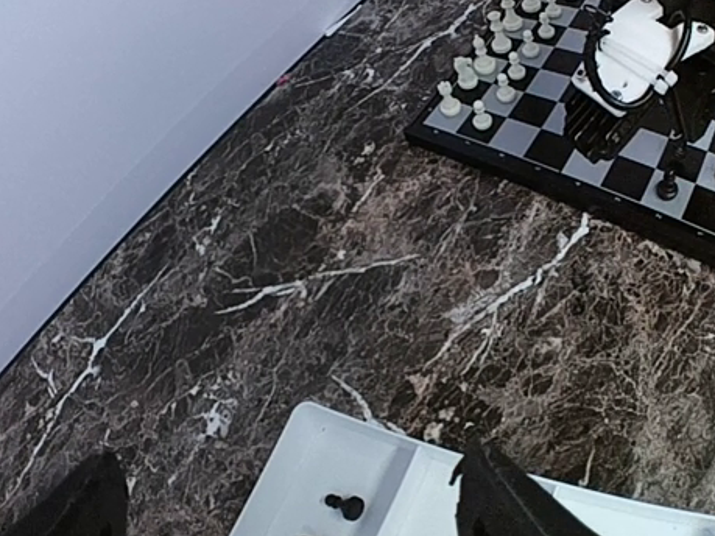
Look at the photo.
Of the white tray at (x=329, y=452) and the small black pawn at (x=669, y=186), the fingers are closer to the white tray.
